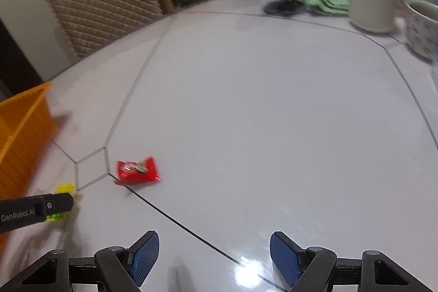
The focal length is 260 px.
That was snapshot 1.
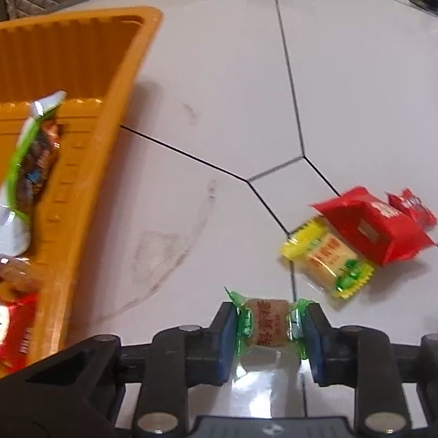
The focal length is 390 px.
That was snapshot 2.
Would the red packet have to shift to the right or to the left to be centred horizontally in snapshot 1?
right
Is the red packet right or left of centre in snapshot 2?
right
